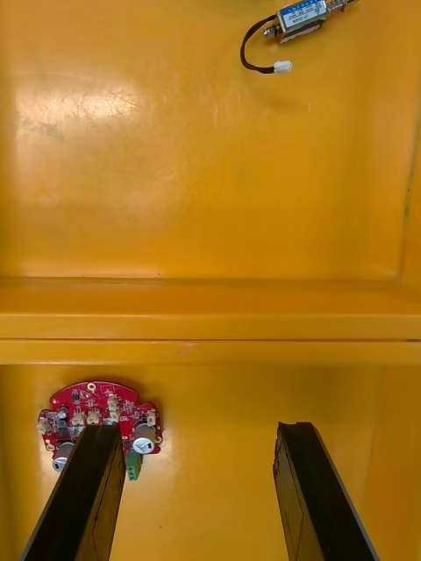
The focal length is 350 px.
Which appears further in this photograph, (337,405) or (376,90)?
(337,405)

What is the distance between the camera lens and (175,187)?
23.6 cm

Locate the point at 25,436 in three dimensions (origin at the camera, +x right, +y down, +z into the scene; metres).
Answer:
(-0.140, 0.130, 0.270)

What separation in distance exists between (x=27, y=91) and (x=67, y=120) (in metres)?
0.030

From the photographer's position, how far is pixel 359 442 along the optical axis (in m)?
0.284

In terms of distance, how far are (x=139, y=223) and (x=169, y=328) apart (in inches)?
3.38

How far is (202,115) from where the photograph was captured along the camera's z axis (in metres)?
0.227

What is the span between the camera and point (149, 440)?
9.86 inches

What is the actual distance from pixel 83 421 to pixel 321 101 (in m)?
0.281

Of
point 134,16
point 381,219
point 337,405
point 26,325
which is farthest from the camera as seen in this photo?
point 337,405

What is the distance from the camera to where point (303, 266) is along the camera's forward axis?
0.826 feet

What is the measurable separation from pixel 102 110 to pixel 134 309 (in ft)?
0.438

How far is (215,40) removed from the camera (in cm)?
21.8

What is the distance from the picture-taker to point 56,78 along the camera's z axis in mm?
219

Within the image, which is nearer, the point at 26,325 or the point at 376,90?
the point at 26,325

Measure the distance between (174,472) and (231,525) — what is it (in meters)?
0.074

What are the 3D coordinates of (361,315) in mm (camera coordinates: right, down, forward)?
(90, 24, 193)

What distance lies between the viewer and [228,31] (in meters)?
0.217

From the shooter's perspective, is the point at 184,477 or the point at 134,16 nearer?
the point at 134,16

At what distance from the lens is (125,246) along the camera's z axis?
0.799 ft

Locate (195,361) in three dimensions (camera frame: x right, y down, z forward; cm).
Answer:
(-0.4, 5.1, 19.5)

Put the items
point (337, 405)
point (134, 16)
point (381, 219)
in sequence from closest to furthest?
1. point (134, 16)
2. point (381, 219)
3. point (337, 405)

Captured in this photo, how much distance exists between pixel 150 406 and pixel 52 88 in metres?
0.230
